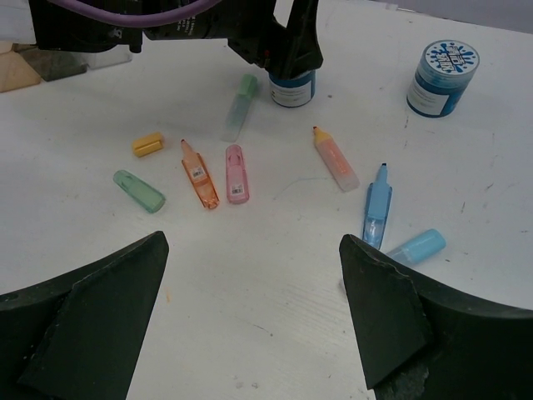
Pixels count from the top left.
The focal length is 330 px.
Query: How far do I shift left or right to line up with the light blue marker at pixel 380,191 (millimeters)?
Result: Right: 136 mm
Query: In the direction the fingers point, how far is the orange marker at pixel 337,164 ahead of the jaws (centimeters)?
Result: Approx. 20.9 cm
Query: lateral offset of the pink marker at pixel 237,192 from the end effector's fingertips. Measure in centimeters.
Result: Left: 3.0 cm
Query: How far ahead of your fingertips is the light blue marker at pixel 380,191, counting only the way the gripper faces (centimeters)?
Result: Approx. 16.9 cm
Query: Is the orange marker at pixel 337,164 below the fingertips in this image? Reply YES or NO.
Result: NO
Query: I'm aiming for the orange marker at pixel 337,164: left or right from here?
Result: Right
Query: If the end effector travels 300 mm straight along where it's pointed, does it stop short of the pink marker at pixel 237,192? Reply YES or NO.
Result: NO
